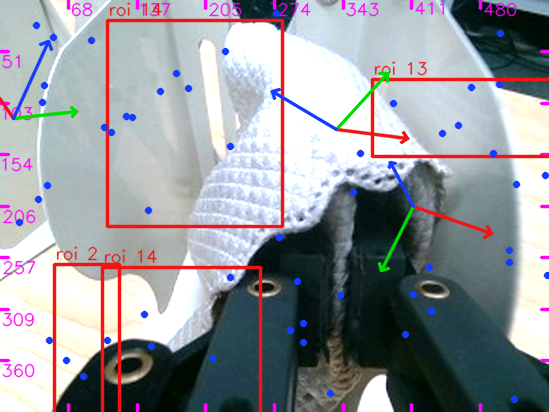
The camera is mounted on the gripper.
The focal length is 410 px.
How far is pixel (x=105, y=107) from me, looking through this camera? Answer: 14.9 cm
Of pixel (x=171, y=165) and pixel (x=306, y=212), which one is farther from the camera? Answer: Pixel (x=171, y=165)
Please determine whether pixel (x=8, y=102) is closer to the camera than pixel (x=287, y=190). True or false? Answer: False
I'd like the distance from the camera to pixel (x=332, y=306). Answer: 8.6 cm
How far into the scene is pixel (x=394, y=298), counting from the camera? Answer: 7.3 cm
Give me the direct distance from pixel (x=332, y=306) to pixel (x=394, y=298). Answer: 1.7 cm
